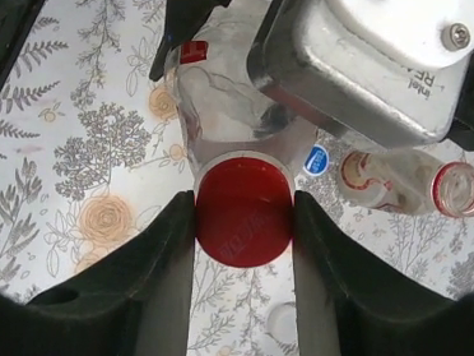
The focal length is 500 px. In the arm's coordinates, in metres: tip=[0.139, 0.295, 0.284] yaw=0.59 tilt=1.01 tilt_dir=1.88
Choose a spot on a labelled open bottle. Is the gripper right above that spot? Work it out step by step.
Labelled open bottle: at (403, 183)
Where the gripper would land: (245, 203)
Error right in the picture ≈ 0.211 m
Error up in the picture ≈ 0.003 m
Picture right, in the arm's axes = (cos(yaw), sin(yaw)) = (cos(0.59), sin(0.59)) = (0.831, 0.556)
Picture up, in the arm's axes = (-sin(yaw), cos(yaw)) = (-0.556, 0.831)
Move = error right × picture right + error up × picture up = 0.211 × (0.831, 0.556) + 0.003 × (-0.556, 0.831) = (0.174, 0.120) m
Goal = tip + move = (0.139, 0.295) + (0.174, 0.120) = (0.313, 0.415) m
Distance to move = √(0.174² + 0.120²) = 0.211 m
Lined up (within 0.02 m)? 0.211 ≥ 0.02, so no
